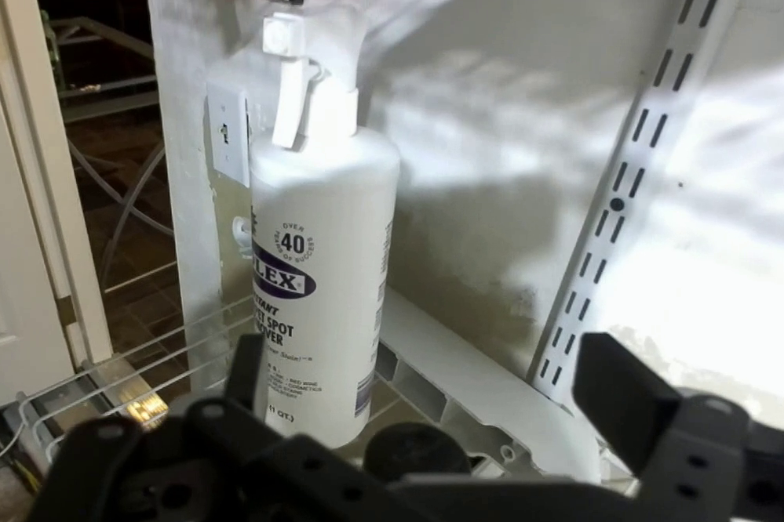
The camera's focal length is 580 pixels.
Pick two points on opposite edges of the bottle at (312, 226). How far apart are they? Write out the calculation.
Actual span: about 7.4 cm
Opposite edges: (251, 226), (391, 226)
Span in pixels = 391 - 251 = 140 px
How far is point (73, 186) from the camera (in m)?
1.51
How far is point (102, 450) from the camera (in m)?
0.10
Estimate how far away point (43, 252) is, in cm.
155.0
